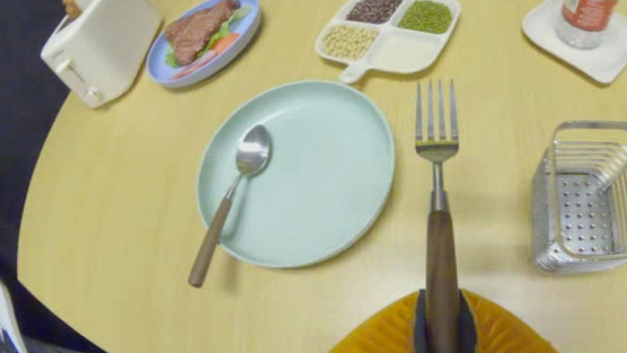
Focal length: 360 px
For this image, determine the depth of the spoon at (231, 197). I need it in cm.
Roughly 34.5 cm.

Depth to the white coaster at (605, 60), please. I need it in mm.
Roughly 282 mm.

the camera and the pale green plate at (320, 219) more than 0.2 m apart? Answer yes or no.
Yes.

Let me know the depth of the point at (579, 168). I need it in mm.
Roughly 241 mm.

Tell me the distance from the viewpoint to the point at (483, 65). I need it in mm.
Roughly 343 mm.

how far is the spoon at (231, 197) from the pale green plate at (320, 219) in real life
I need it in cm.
Roughly 9.0 cm.

